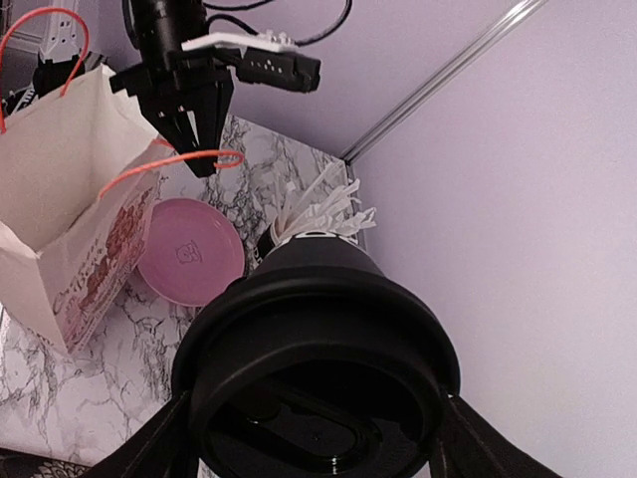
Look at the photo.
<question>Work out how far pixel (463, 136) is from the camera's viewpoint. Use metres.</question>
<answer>Pixel (463, 136) sits about 0.707 metres away.</answer>
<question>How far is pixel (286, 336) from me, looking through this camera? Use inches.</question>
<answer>Depth: 2.9 inches.</answer>
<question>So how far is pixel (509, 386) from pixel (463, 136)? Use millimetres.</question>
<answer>Just about 534 millimetres.</answer>
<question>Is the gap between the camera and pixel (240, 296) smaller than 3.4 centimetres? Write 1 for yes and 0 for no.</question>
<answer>0</answer>
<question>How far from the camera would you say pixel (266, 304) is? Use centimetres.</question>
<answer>It's roughly 8.3 centimetres from the lens.</answer>
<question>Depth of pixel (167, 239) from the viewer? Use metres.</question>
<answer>Roughly 0.552 metres.</answer>
